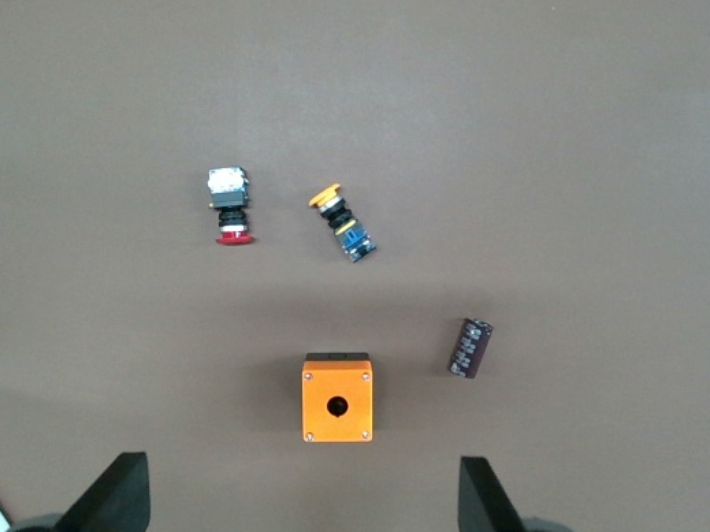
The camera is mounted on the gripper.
Operator: Give the pixel coordinates of an orange-capped button. It may not be in the frame, in which case answer "skip".
Robot: (344, 220)
Operator: Is there a dark block in this image? Write 1 for yes and 0 for no.
Robot: 1
Operator: Determine whether the red-capped button @ (227, 208) is positioned at a distance of less than 0.7 metres from the camera. Write 1 for yes and 0 for no. It may not be in the frame, in which case answer "skip".
Robot: 1
Operator: Is there an orange box in this image? Write 1 for yes and 0 for no.
Robot: 1
